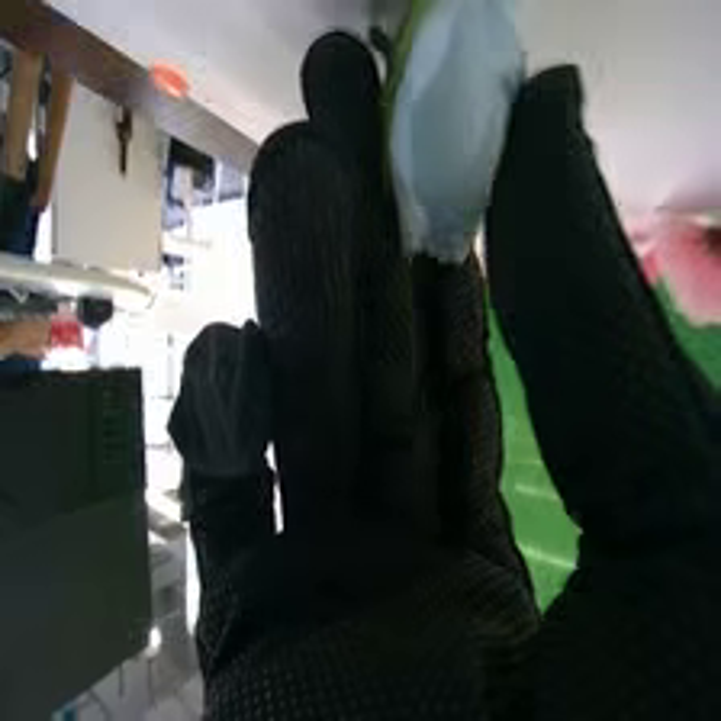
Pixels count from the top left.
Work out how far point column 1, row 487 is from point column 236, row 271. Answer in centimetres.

253.0 centimetres

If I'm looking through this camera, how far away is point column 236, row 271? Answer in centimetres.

303.0 centimetres

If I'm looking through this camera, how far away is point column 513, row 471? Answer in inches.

46.2 inches

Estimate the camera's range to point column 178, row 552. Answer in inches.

166.1 inches

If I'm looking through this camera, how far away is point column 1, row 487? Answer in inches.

23.6 inches

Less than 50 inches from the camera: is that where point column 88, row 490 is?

Yes

